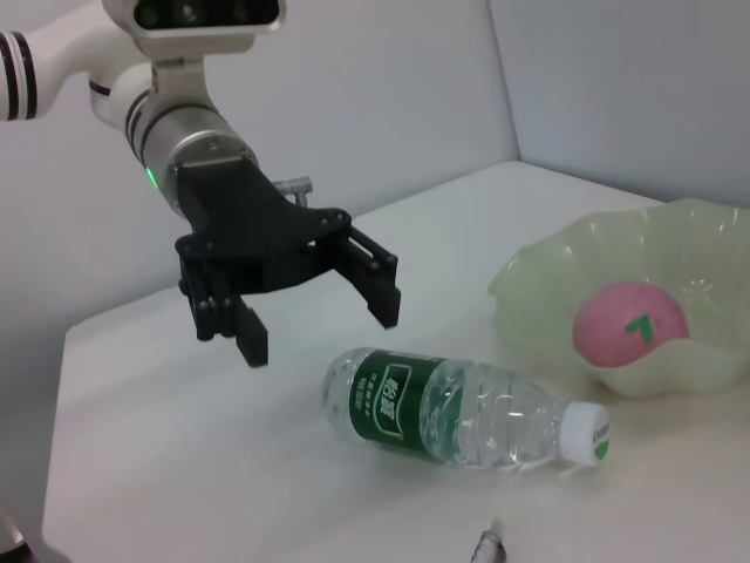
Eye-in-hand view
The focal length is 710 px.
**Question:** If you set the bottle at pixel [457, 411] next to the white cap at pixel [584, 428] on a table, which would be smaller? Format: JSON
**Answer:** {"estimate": "white cap"}

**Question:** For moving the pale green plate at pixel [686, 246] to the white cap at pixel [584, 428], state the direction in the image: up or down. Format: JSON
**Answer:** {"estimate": "down"}

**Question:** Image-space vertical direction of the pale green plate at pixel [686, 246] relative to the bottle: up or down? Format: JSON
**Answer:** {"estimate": "up"}

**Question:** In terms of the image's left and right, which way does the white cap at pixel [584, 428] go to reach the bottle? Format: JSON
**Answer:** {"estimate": "left"}

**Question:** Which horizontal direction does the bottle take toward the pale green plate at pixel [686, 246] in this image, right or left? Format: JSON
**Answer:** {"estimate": "right"}

